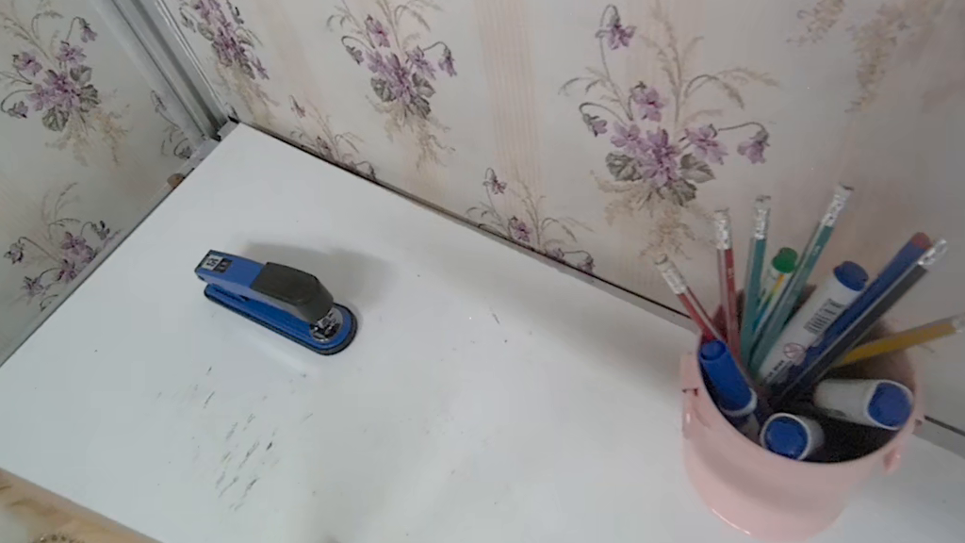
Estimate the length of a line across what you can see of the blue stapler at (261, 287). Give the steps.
Actual span ~ 14.8 cm
Edge pixels: (203, 258), (355, 334)
Apparent span = sqrt((355 - 203)**2 + (334 - 258)**2) = 170 px
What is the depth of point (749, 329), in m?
0.331
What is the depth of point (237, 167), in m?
0.666
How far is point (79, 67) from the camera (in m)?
0.635
